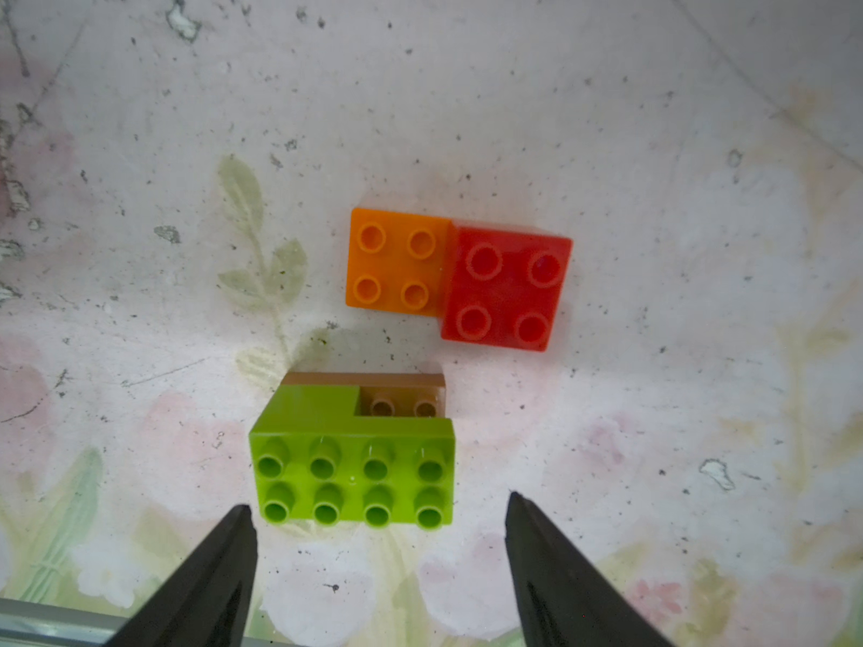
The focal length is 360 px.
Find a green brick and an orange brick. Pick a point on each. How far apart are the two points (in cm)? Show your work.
Green brick: at (342, 466), depth ≈ 11.1 cm
Orange brick: at (396, 248), depth ≈ 12.0 cm
Gap in the image plane ≈ 6.6 cm
Depth gap = 12.0 - 11.1 = 0.9 cm
Straight-line distance = √(gap in the image plane² + depth gap²) = √(6.6² + 0.9²) = 6.7 cm
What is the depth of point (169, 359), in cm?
15.1
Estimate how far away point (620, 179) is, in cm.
11.9
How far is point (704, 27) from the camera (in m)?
0.10
